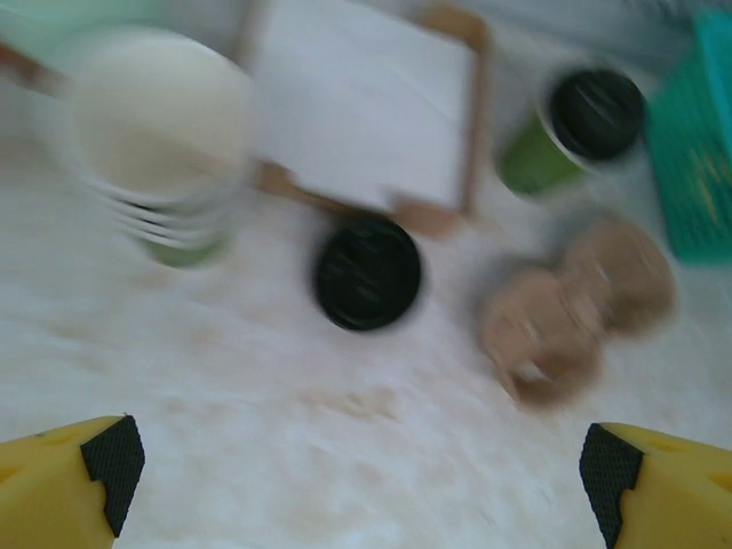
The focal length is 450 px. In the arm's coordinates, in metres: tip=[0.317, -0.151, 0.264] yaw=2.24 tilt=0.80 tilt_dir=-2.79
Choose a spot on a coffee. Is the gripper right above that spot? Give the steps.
Coffee: pixel (572, 128)
Where the gripper would land: (251, 423)
Error right in the picture ≈ 0.207 m
Error up in the picture ≈ 0.213 m
Picture right, in the arm's axes = (cos(yaw), sin(yaw)) = (cos(2.24), sin(2.24)) = (-0.620, 0.784)
Picture up, in the arm's axes = (-sin(yaw), cos(yaw)) = (-0.784, -0.620)
Move = error right × picture right + error up × picture up = 0.207 × (-0.620, 0.784) + 0.213 × (-0.784, -0.620) = (-0.295, 0.030) m
Target = tip + move = (0.317, -0.151) + (-0.295, 0.030) = (0.022, -0.121) m
Length of the move = √((-0.295)² + 0.030²) = 0.297 m
Lined up (within 0.02 m)? 0.297 ≥ 0.02, so no
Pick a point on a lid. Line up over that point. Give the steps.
Lid: pixel (368, 273)
Where the gripper would land: (251, 423)
Error right in the picture ≈ 0.081 m
Error up in the picture ≈ 0.115 m
Picture right, in the arm's axes = (cos(yaw), sin(yaw)) = (cos(2.24), sin(2.24)) = (-0.620, 0.784)
Picture up, in the arm's axes = (-sin(yaw), cos(yaw)) = (-0.784, -0.620)
Move = error right × picture right + error up × picture up = 0.081 × (-0.620, 0.784) + 0.115 × (-0.784, -0.620) = (-0.140, -0.008) m
Target = tip + move = (0.317, -0.151) + (-0.140, -0.008) = (0.177, -0.159) m
Length of the move = √((-0.140)² + (-0.008)²) = 0.140 m
Lined up before moving (within 0.02 m)? 0.140 ≥ 0.02, so no
